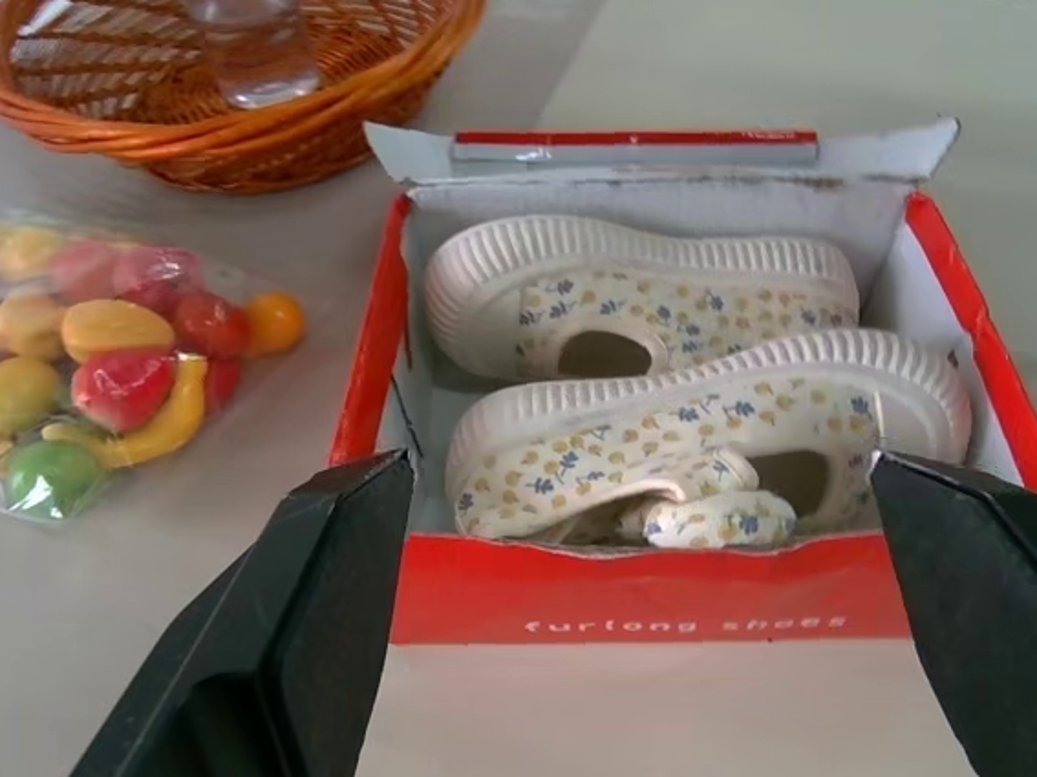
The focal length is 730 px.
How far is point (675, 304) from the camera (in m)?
0.241
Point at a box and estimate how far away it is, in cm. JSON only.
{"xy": [844, 191], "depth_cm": 25.4}
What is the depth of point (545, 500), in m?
0.206
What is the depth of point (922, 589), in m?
0.088
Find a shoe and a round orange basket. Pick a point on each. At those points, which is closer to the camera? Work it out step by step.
Shoe: pixel (534, 297), depth ~ 23.7 cm
Round orange basket: pixel (106, 77), depth ~ 38.4 cm
Comparison: 23.7 < 38.4
Answer: shoe
